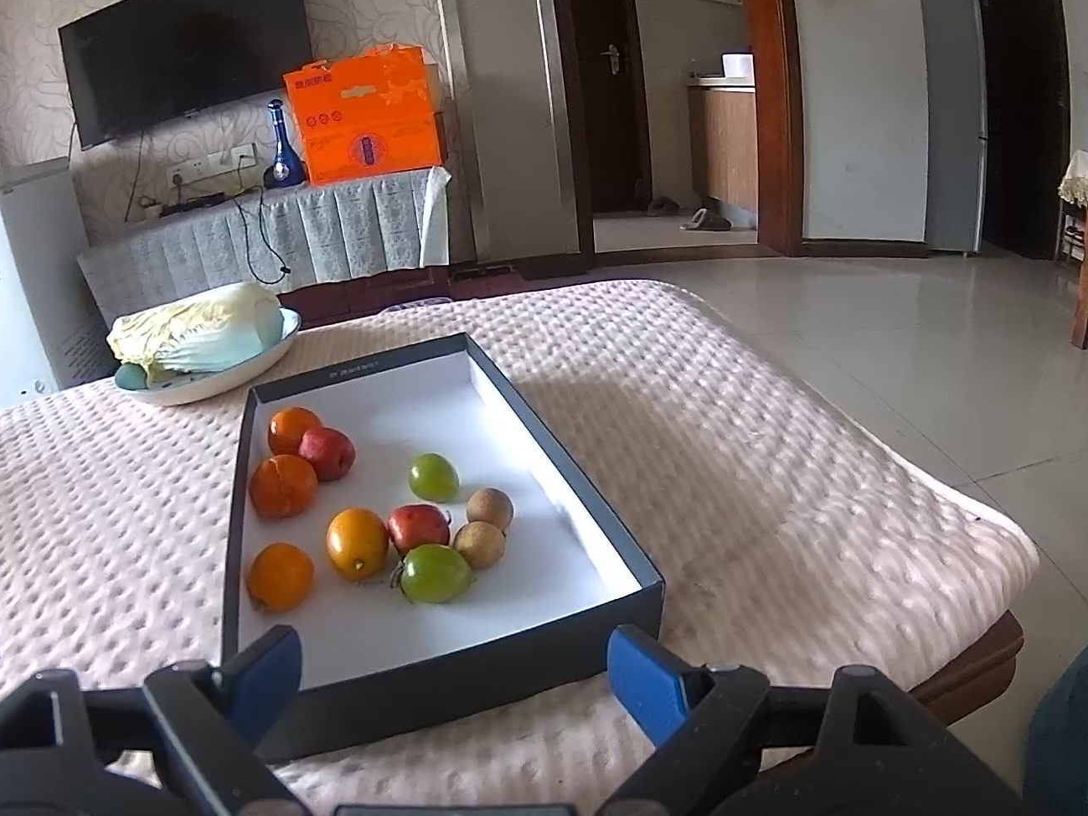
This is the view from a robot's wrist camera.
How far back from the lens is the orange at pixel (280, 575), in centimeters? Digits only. 29.4
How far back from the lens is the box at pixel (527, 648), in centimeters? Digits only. 22.1
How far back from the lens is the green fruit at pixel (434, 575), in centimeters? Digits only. 28.4
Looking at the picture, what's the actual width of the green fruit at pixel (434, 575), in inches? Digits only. 1.3
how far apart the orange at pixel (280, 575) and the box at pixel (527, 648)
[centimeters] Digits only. 13.5
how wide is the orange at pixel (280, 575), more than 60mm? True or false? False.
